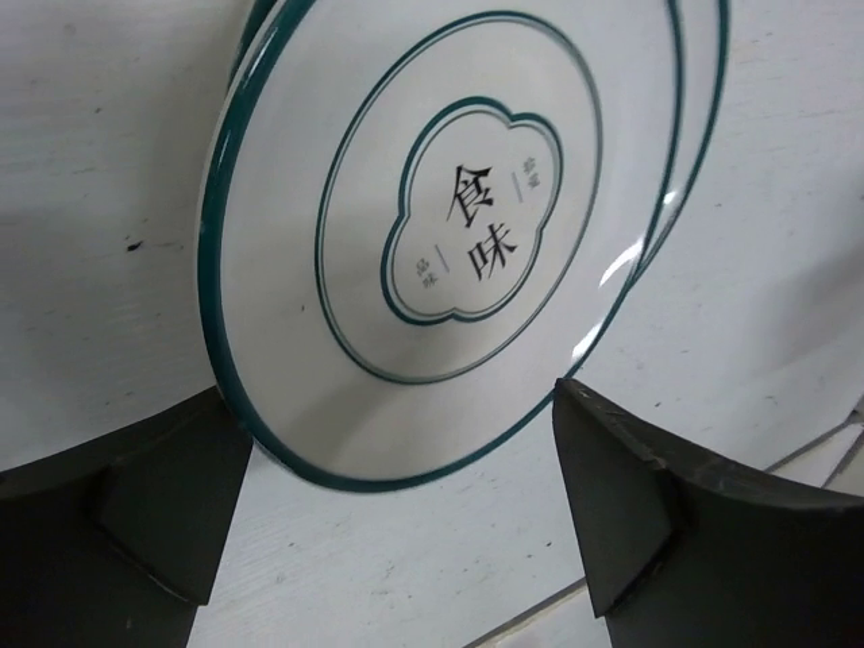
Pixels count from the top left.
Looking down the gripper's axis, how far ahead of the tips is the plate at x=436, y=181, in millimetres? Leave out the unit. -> 51
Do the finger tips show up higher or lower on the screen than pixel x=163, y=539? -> higher
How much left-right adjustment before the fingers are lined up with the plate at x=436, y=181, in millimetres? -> right by 9
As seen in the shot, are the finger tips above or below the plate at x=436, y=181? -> below
